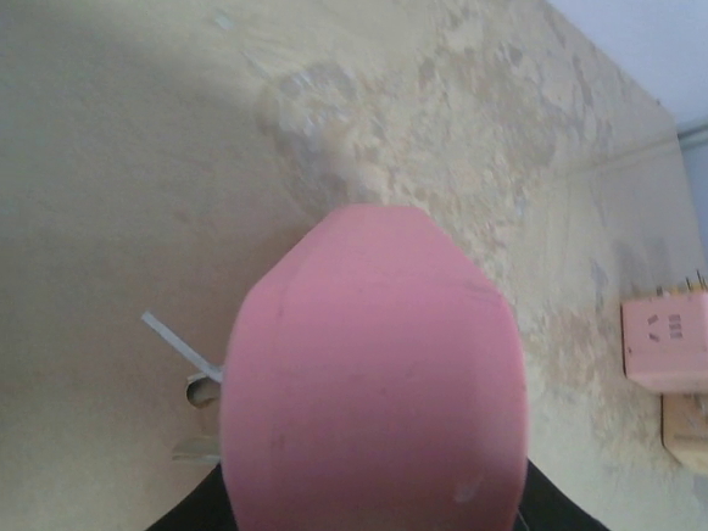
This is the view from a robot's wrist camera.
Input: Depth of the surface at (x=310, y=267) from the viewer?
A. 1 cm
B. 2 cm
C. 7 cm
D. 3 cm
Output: C
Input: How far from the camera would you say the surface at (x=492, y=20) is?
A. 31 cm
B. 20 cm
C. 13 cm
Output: A
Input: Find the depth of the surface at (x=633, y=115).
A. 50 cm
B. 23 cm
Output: A
